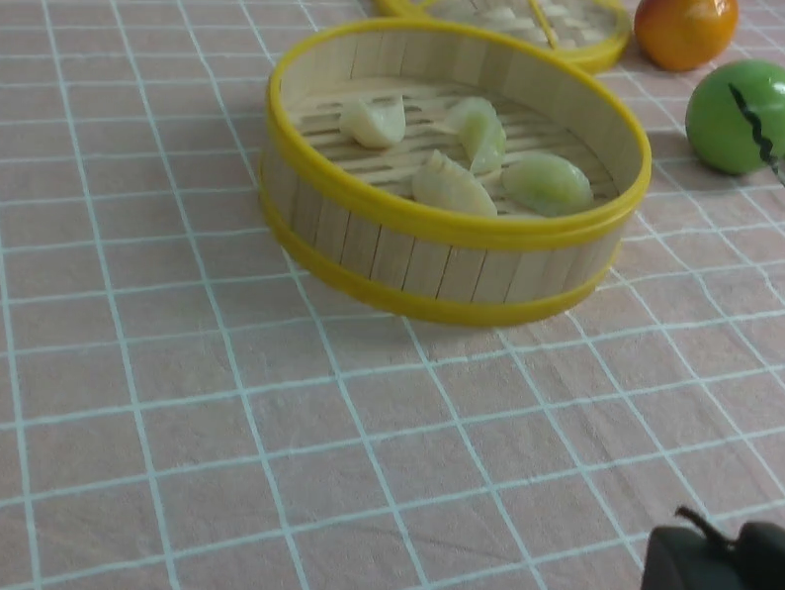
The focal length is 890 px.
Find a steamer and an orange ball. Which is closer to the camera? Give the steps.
Steamer: at (446, 232), depth: about 44.5 cm
Orange ball: at (685, 31), depth: about 73.8 cm
Compare the depths: 44.5 < 73.8
Answer: steamer
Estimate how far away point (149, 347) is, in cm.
43.3
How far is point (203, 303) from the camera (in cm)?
46.3
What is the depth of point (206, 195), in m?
0.530
